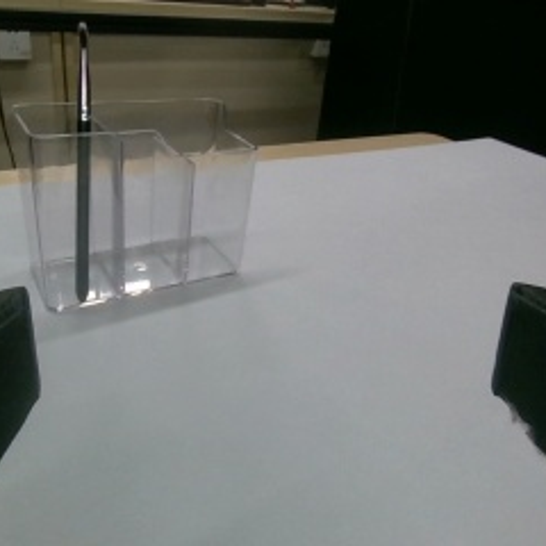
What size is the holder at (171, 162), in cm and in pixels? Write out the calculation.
Actual span: about 12.7 cm
Edge pixels: (27, 209), (250, 184)
Span in the image = sqrt((250 - 27)^2 + (209 - 184)^2) = 224 px
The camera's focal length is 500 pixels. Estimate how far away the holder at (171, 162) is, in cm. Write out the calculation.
Depth = focal length * actual span / span in the image = 500 * 12.7 / 224 = 28.3 cm
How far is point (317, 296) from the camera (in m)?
0.318
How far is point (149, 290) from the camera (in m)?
0.300
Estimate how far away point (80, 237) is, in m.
0.260
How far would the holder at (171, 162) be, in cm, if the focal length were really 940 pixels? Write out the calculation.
Depth = focal length * actual span / span in the image = 940 * 12.7 / 224 = 53.3 cm
